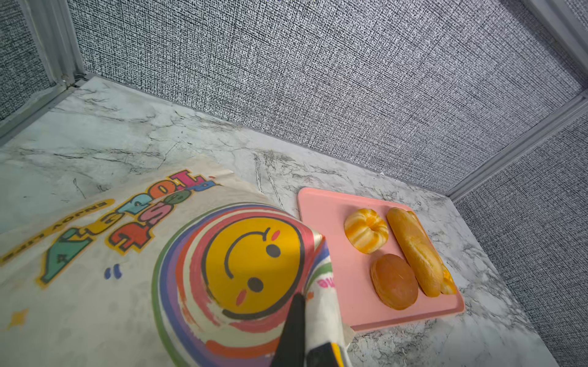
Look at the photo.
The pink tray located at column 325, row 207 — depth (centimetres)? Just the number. 46.7
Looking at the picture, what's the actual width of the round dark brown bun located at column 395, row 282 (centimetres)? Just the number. 8.4
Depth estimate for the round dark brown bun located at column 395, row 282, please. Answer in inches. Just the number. 14.6
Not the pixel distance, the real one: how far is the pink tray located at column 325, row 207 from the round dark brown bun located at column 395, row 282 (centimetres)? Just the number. 19.0
